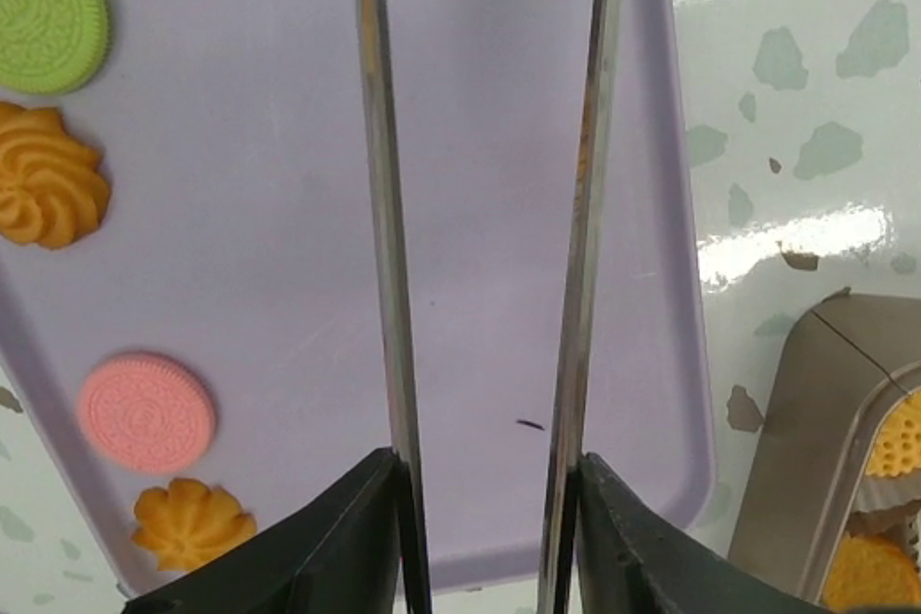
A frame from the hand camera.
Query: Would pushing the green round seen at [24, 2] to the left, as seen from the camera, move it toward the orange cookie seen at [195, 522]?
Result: no
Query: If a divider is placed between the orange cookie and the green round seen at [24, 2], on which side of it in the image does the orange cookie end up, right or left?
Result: right
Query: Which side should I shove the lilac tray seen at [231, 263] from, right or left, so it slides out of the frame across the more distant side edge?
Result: left
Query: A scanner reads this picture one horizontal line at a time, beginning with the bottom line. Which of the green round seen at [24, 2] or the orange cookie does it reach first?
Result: the orange cookie
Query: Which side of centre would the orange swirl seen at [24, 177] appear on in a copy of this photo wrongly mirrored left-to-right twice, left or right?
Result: left
